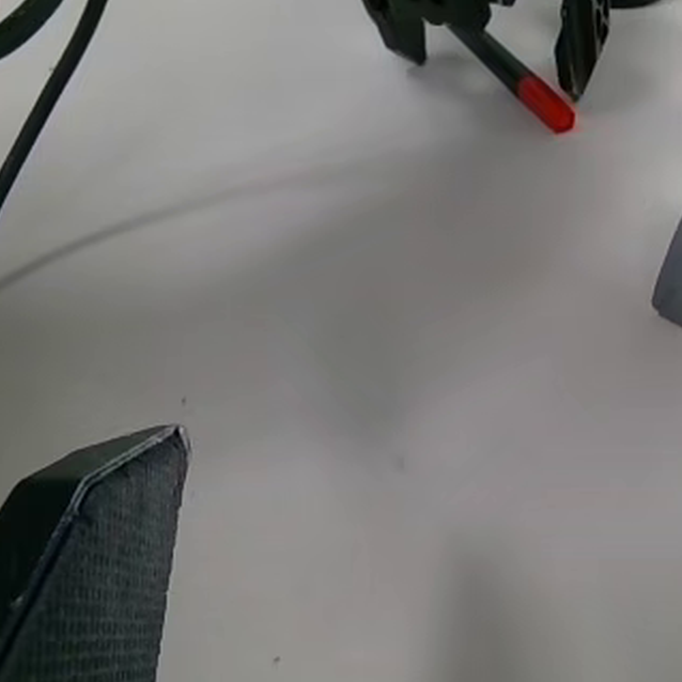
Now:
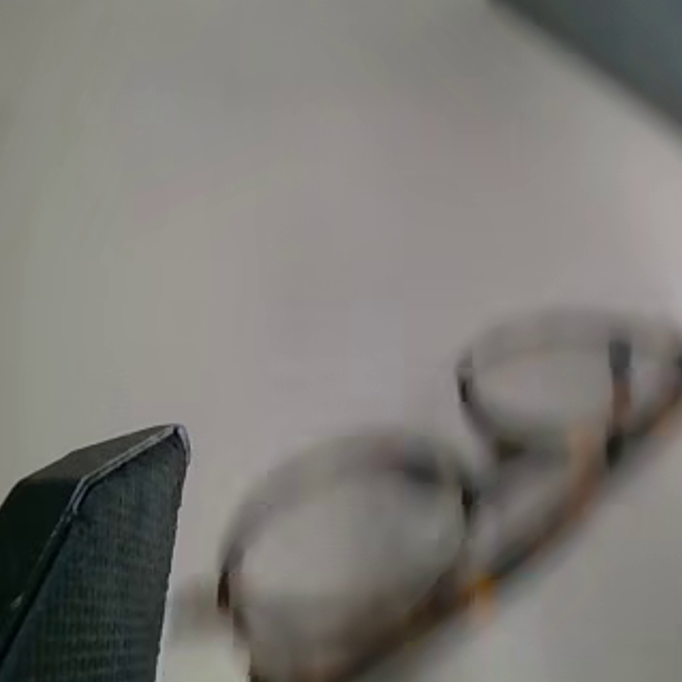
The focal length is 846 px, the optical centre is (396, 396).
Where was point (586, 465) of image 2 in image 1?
out of view
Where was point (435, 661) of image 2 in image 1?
out of view
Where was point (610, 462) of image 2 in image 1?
out of view
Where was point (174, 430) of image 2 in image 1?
on the gripper
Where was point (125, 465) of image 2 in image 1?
on the gripper
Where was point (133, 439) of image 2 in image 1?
on the gripper
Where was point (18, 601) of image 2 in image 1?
on the gripper
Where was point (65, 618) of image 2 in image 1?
on the gripper
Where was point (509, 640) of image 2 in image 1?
out of view
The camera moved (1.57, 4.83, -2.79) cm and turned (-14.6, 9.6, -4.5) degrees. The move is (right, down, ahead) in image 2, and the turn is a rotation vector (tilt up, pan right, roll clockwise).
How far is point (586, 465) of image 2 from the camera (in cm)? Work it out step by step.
In image 1: out of view, so can't triangulate
Estimated depth ≈ 19.4 cm
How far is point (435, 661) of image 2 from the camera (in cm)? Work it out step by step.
In image 1: out of view, so can't triangulate
Estimated depth ≈ 16.5 cm
